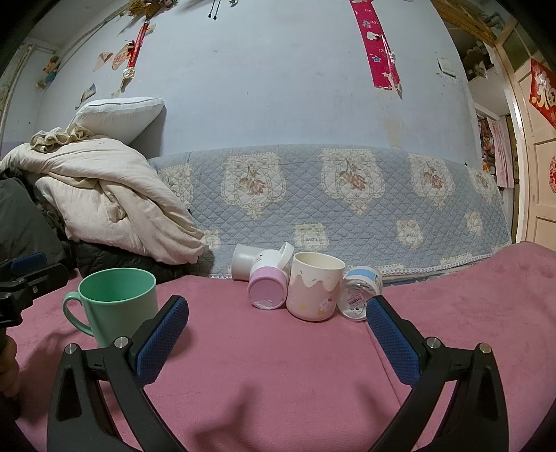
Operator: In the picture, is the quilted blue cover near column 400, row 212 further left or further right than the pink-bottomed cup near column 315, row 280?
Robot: Right
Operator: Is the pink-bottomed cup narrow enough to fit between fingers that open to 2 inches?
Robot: No
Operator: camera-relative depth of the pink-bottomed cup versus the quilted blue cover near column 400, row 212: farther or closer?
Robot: Closer
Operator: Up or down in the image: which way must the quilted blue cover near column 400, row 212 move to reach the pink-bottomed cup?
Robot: Down
